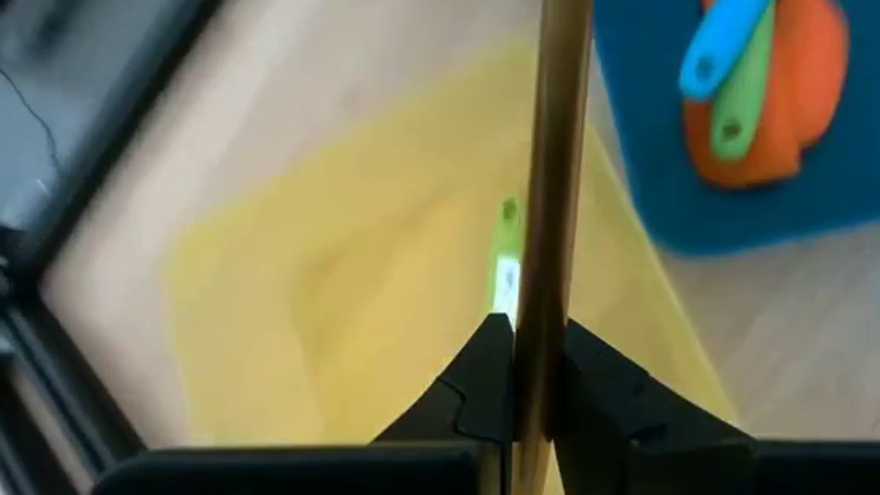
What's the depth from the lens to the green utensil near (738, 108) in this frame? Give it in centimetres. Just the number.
18

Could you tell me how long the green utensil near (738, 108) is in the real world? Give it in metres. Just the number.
0.05

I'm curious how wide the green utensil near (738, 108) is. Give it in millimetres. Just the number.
14

